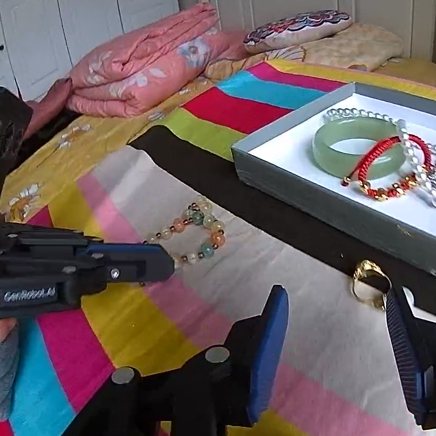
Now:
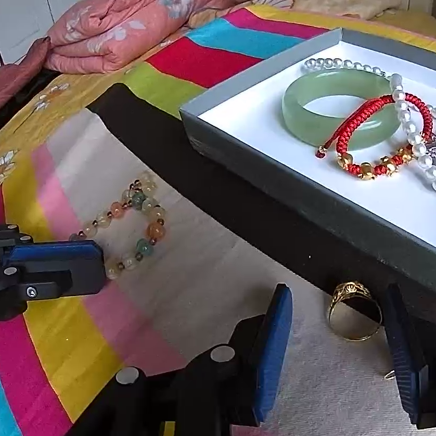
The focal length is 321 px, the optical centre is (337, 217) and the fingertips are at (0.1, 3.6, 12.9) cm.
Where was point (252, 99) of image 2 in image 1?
[287, 141]
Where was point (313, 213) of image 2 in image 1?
[342, 224]
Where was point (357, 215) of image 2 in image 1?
[377, 219]
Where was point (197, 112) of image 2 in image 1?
[247, 150]
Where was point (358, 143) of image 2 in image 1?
[374, 174]
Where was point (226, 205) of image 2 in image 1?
[273, 221]
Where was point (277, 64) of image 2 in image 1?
[305, 113]
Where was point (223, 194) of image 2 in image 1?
[270, 213]
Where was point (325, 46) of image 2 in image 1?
[342, 98]
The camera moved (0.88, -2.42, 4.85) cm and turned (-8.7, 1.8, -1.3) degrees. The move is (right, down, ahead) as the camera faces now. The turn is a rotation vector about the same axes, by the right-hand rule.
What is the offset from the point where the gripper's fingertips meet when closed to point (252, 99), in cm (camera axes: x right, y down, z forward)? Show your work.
Same point in image 1: (287, 141)
Lens distortion: too large to triangulate
Depth ~ 21.3 cm
Right of the camera ~ -6.1 cm
Down from the camera ~ -8.4 cm
From the fingertips = (right, down, depth) - fingertips = (-6.1, -8.4, 21.3) - (0.1, 3.6, 12.9) = (-6.2, -12.0, 8.4) cm
Would closing now pinch that exact spot? no
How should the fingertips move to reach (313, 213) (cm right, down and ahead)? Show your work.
Same point in image 1: (342, 224)
Lens distortion: small
Corrected for the turn = (342, 224) rotated by (8.7, -1.8, 1.3) degrees = (332, 175)
Disparity in y = 175 - 213 = -38 px
Pixels from centre = 175 - 217 = -42 px
Depth = (focal length * move down - pixels from centre * move ahead) / disparity = (321 * (-2.42) - (-42) * 4.85) / (-38) = (-776.82 - (-203.7)) / (-38) = -573.12 / (-38) = 15.1 cm
Right of the camera = (x - centre x) * depth / focal length = (313 - 337) * 15.1 / 321 = -1.1 cm
Down from the camera = (y - centre y) * depth / focal length = (213 - 217) * 15.1 / 321 = -0.2 cm
From the fingertips = (right, down, depth) - fingertips = (-1.1, -0.2, 15.1) - (0.1, 3.6, 12.9) = (-1.2, -3.8, 2.2) cm
Would closing now pinch that exact spot? no
